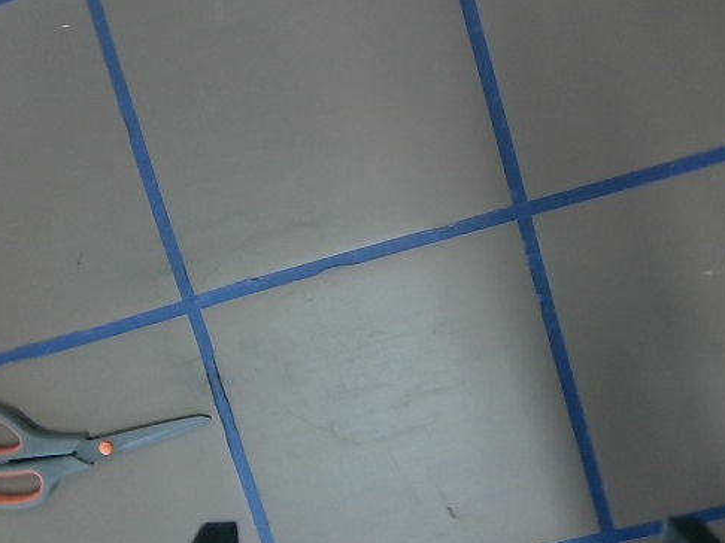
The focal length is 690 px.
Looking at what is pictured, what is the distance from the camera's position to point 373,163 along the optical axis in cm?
46.9

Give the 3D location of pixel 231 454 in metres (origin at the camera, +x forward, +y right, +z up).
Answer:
(0.508, -0.095, -0.134)

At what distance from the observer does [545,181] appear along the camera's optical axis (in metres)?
0.454

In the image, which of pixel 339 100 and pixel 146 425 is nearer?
pixel 339 100

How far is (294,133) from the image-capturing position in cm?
47.5

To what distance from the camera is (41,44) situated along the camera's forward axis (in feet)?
1.619

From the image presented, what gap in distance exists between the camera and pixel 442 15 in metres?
0.452

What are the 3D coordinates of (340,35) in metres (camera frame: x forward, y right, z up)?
(0.463, -0.014, 0.157)

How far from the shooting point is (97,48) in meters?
0.488

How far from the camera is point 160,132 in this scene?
0.488m

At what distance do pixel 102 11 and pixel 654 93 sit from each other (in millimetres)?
374

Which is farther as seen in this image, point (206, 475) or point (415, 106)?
point (206, 475)

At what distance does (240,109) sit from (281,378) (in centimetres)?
19.0

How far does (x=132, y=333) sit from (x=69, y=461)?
0.362 feet

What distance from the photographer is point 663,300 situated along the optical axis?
0.452m

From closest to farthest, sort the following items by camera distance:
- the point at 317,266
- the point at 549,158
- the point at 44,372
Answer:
the point at 549,158 < the point at 317,266 < the point at 44,372

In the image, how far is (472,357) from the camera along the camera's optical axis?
18.70 inches

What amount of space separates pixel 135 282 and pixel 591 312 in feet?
1.055

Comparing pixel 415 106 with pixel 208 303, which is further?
pixel 208 303

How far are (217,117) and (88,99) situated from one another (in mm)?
93

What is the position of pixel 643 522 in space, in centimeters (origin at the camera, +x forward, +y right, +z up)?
(47.1, 19.7, -17.6)

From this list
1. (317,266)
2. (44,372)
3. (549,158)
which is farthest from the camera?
(44,372)

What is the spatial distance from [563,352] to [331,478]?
18.8 centimetres
